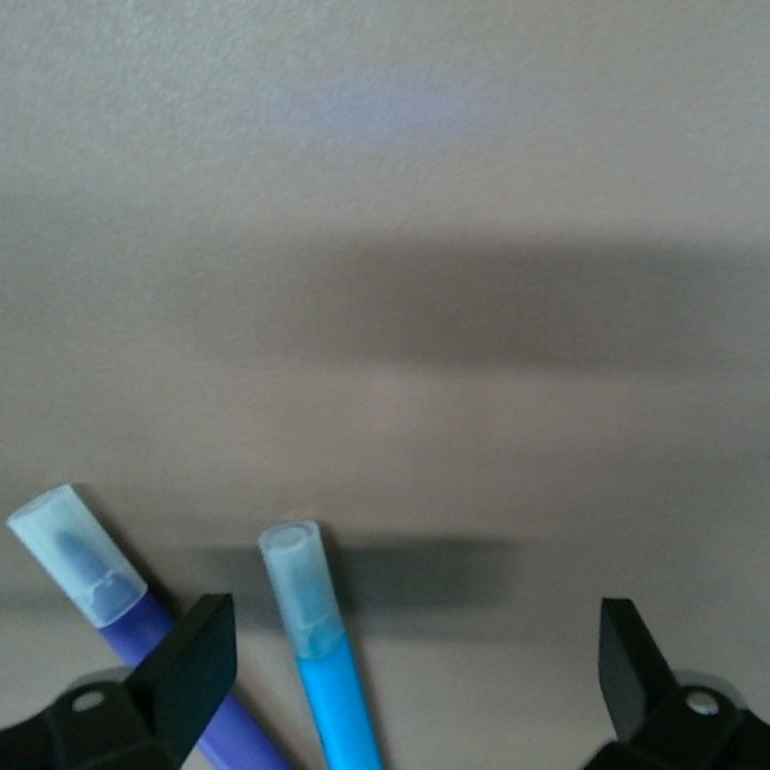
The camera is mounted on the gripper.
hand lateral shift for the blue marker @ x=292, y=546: Left by 3.5 cm.
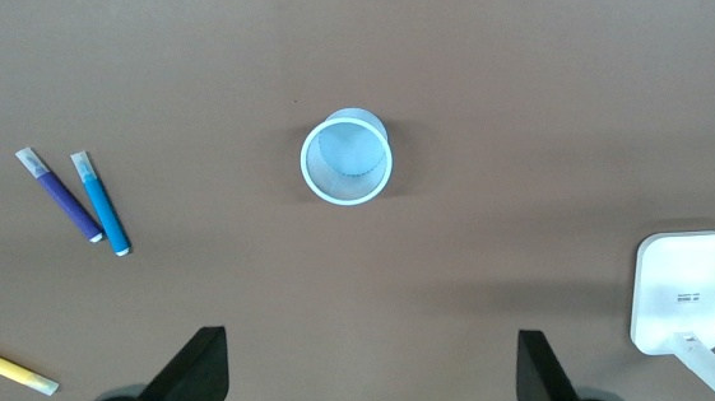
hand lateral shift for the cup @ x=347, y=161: Left by 6.0 cm.
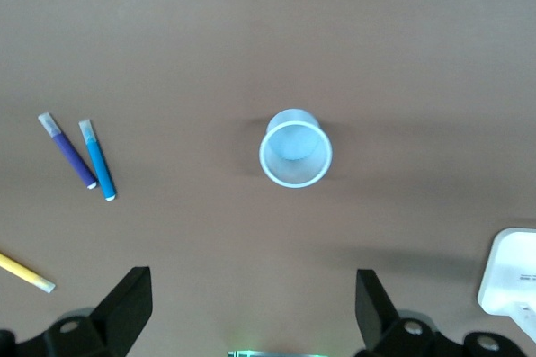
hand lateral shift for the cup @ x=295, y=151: Right by 3.7 cm.
